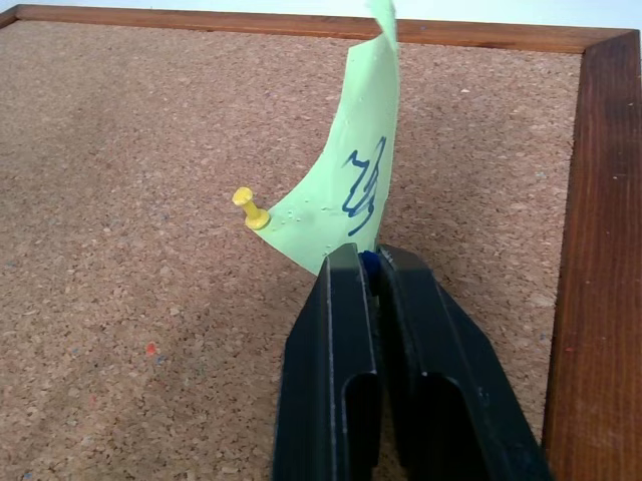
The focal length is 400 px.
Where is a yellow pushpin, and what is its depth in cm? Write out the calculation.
Position in the image: (249, 209)
Edges: (235, 191), (263, 227)
Size in the image = √((263 - 235)² + (227 - 191)²) = 46 px
True size ≈ 1.4 cm
Depth = focal length · true size / size in the image = 400 · 1.4 / 46 = 12.2 cm
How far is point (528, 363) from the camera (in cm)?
8.8
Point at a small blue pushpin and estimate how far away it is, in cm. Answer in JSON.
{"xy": [370, 265], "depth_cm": 9.7}
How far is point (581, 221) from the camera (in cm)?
10.8
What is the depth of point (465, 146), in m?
0.135
